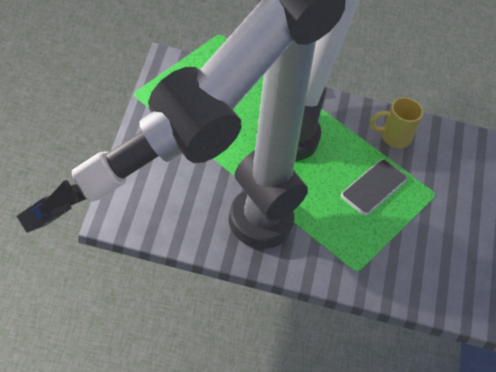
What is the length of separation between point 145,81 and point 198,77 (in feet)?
2.390

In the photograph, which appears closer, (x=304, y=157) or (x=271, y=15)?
(x=271, y=15)

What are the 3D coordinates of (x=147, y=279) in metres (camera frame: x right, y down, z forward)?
(-0.255, 0.238, 2.648)

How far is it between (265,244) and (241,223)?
60mm

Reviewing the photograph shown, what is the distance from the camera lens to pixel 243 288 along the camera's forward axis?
8.776 feet

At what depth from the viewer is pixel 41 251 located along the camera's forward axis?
104.35 inches

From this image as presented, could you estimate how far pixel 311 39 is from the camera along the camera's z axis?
4.945ft

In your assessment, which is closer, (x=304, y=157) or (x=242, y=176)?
(x=242, y=176)

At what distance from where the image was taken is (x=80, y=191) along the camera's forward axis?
4.907ft

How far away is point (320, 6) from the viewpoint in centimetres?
145.6

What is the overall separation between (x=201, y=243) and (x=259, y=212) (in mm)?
129

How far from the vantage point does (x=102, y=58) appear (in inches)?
121.46

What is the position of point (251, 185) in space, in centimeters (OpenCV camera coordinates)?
(0.6, -0.1, 186.9)

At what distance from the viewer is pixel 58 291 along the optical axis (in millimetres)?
2589

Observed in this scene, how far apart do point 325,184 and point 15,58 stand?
1.318 meters

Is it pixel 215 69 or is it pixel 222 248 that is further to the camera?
pixel 222 248

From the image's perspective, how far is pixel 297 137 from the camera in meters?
1.751

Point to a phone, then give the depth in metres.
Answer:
(373,187), 2.084 metres
